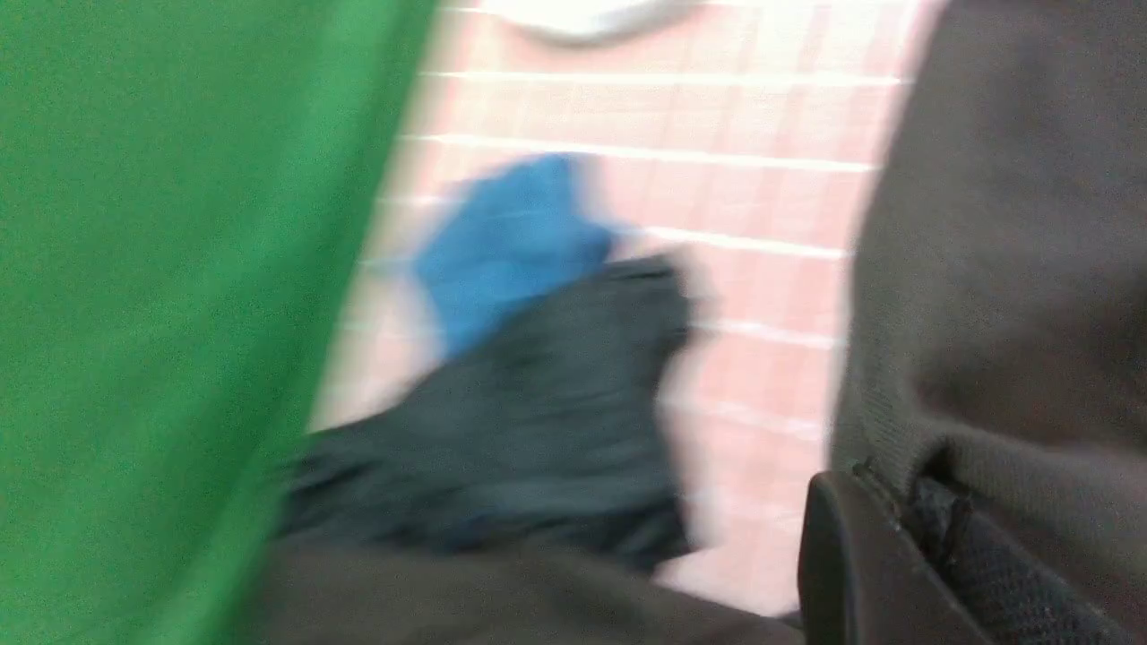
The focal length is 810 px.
Given a maximum jaw aperture of 20 centimeters, is the blue garment located at (512, 243) too wide to be grasped between the jaws?
[a] Yes [b] No
[b] No
Vertically in the image, from the greenish-black shirt located at (537, 448) to the blue garment located at (512, 243): up or down?
[a] down [b] up
[b] up
